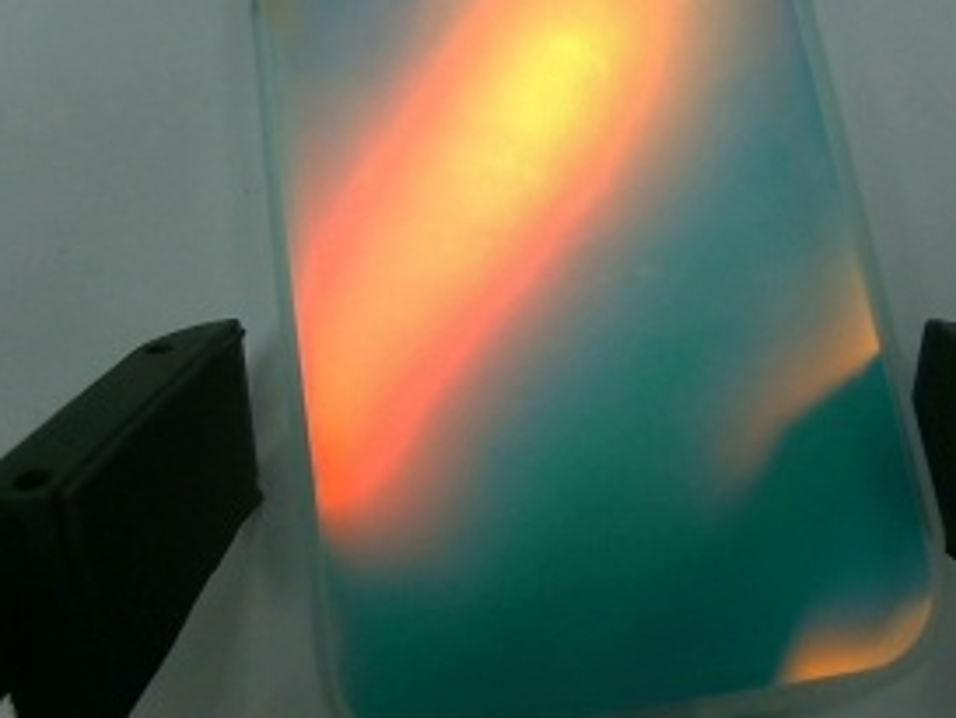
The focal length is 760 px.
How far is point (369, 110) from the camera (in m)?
0.113
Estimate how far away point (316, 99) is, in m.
0.113
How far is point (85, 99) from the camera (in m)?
0.113
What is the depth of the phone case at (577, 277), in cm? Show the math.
Physical size ≈ 8.0 cm
Edges: (293, 317), (866, 238)
Size in pixels = √((866 − 293)² + (317 − 238)²) = 578 px
Distance = focal length × physical size / size in pixels = 760 × 8.0 / 578 = 10.5 cm
